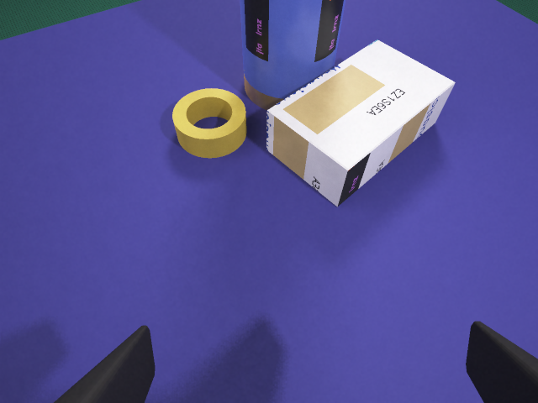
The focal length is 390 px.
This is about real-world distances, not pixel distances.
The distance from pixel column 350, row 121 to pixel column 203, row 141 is 9.6 centimetres.
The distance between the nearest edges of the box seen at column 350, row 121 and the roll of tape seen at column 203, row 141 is 1.9 centimetres.
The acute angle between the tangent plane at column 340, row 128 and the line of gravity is 90 deg.
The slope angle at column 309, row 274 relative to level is 0 deg.
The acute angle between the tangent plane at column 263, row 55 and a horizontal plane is 90 deg.
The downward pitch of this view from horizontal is 56 deg.
